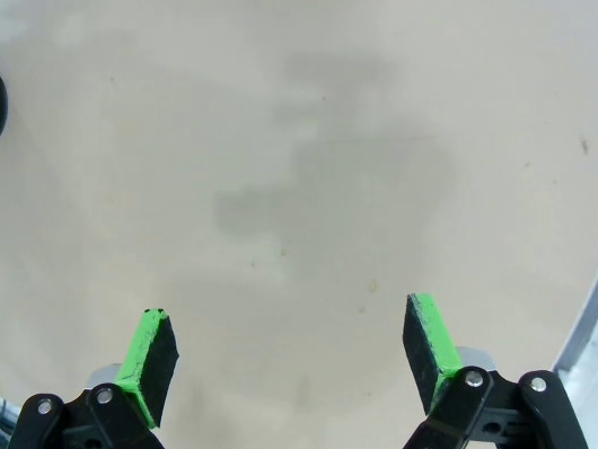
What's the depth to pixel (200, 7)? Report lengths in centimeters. 27.4 cm
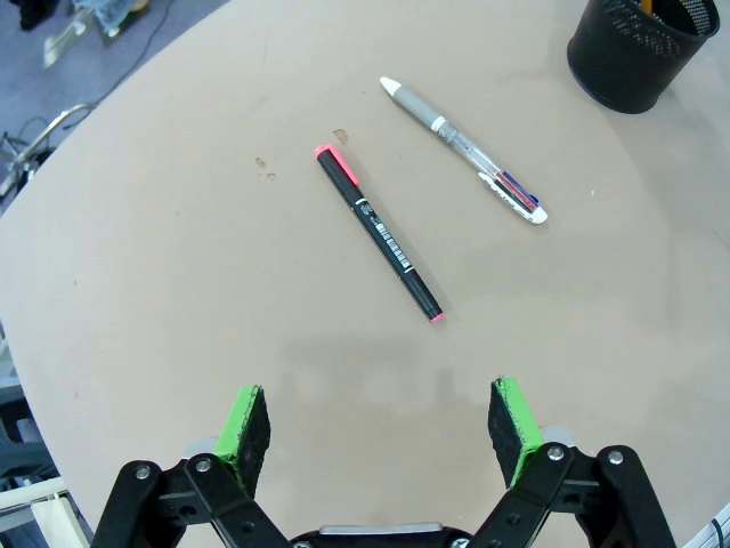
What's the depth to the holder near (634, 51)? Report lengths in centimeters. 17.9 cm
